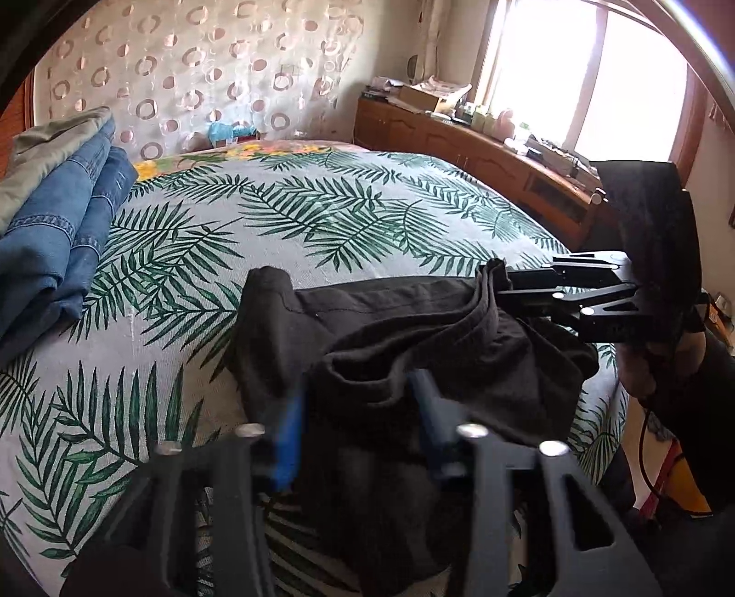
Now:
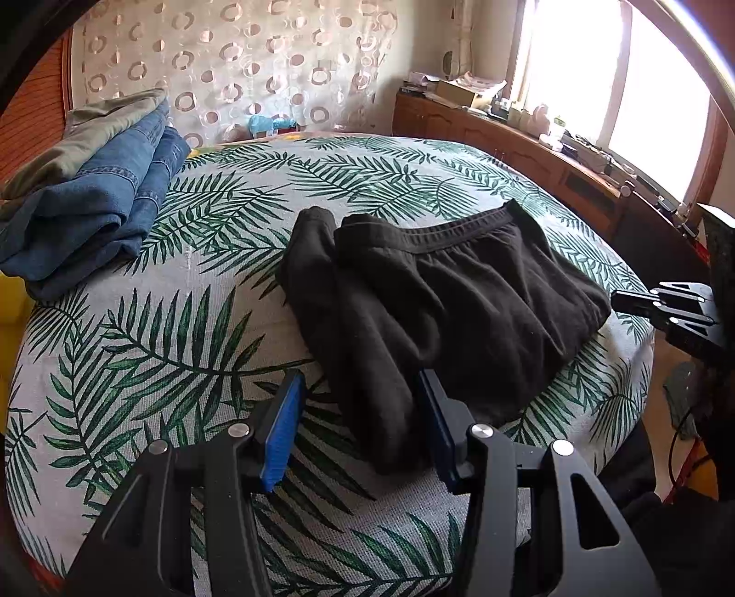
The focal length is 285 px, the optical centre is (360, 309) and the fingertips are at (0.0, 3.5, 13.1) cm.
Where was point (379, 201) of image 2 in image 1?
[339, 238]
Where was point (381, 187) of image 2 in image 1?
[342, 218]
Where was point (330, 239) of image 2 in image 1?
[285, 310]
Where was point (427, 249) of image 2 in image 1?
[397, 319]
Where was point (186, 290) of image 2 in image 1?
[132, 367]
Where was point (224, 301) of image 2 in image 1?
[173, 385]
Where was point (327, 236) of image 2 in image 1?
[282, 307]
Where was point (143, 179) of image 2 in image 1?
[80, 223]
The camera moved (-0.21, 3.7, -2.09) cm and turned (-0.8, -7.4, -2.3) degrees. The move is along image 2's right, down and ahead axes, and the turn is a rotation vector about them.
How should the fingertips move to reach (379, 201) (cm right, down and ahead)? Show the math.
Same point in image 1: (339, 238)
Lens distortion: too large to triangulate
Depth ≈ 24.2 cm
Right of the camera ≈ 1.7 cm
Down from the camera ≈ -9.6 cm
Offset = (right, down, depth) − fingertips = (1.7, -9.6, 24.2) − (0.0, 3.5, 13.1) = (1.7, -13.1, 11.1) cm
Would closing now pinch that exact spot? no
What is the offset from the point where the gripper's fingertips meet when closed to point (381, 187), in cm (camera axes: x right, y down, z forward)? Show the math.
Same point in image 1: (342, 218)
Lens distortion: too large to triangulate
Depth ≈ 26.6 cm
Right of the camera ≈ 2.1 cm
Down from the camera ≈ -12.2 cm
Offset = (right, down, depth) − fingertips = (2.1, -12.2, 26.6) − (0.0, 3.5, 13.1) = (2.1, -15.7, 13.5) cm
Would closing now pinch that exact spot? no
